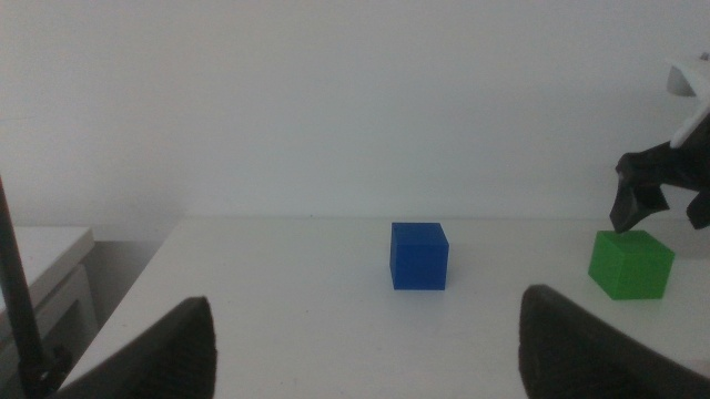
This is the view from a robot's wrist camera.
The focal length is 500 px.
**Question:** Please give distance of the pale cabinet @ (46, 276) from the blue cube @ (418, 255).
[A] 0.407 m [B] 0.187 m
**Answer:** A

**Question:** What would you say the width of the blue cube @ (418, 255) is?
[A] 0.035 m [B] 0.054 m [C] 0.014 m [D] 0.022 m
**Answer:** B

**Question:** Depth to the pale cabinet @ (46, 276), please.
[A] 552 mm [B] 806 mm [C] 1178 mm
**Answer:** A

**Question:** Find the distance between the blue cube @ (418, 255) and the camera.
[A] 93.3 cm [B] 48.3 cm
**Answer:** B

